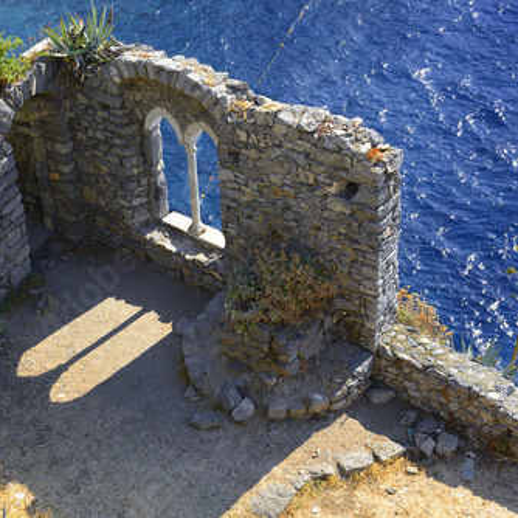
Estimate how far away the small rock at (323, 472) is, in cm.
1034.4
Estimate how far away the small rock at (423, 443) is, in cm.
1068.8
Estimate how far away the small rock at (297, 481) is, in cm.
1025.0
